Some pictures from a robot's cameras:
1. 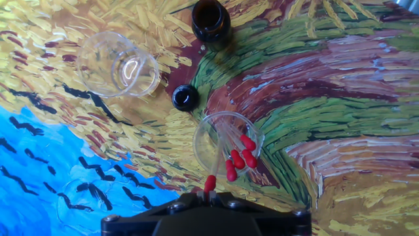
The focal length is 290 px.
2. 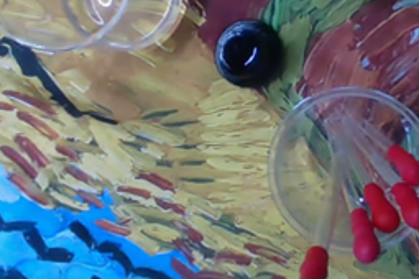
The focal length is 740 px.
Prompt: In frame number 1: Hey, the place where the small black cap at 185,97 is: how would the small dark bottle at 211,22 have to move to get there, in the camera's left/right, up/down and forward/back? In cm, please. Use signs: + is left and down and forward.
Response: [4, 9, 8]

